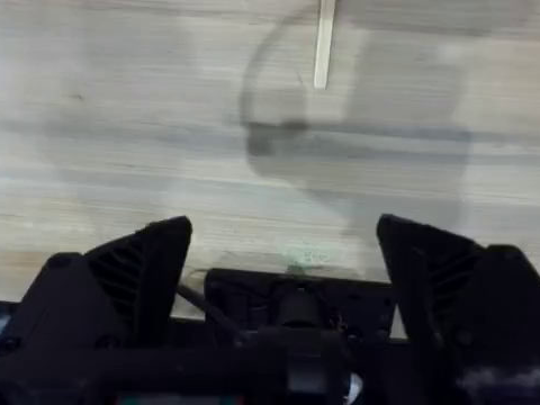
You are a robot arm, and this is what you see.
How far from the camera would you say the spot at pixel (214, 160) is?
15 in
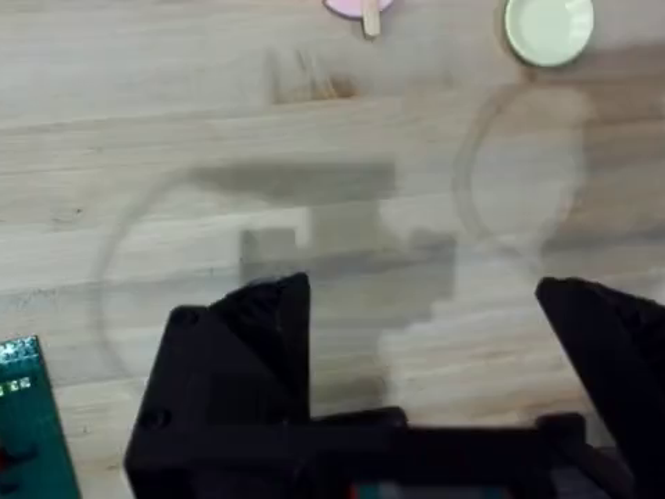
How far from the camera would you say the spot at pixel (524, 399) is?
19 in
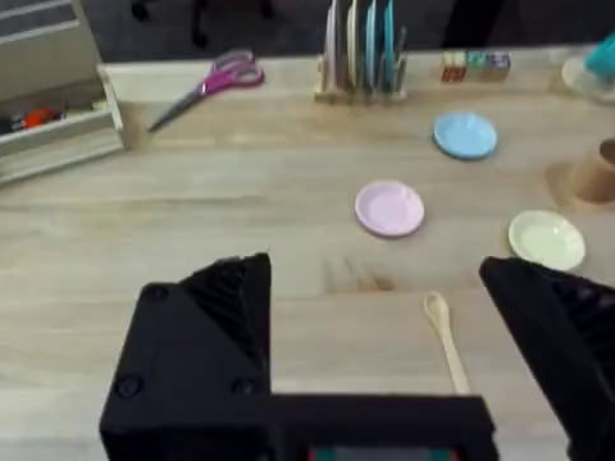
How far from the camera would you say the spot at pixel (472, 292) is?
20 in
